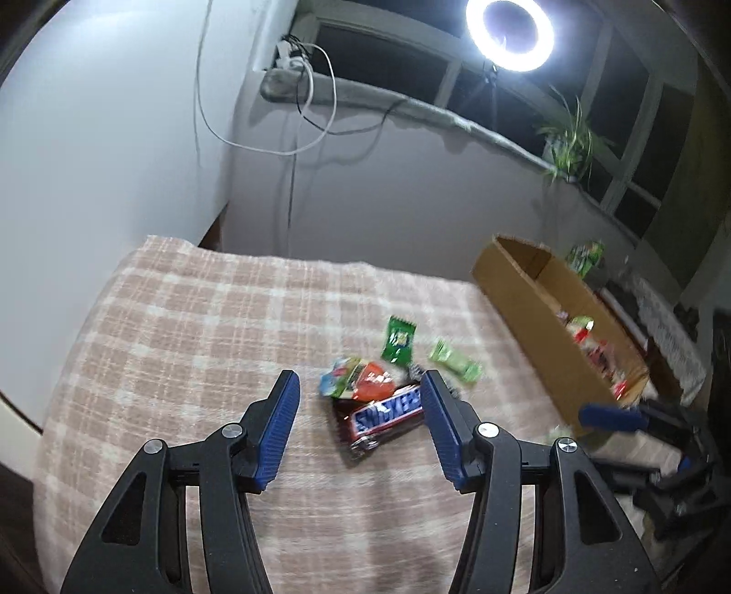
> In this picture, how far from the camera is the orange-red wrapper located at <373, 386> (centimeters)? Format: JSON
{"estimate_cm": 17.0}
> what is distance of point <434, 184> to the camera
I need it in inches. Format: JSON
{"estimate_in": 24.5}
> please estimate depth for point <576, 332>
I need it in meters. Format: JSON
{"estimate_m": 0.245}
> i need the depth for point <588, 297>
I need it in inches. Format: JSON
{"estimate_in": 12.3}
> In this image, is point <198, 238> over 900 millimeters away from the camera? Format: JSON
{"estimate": false}
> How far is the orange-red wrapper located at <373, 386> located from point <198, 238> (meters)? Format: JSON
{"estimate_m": 0.435}
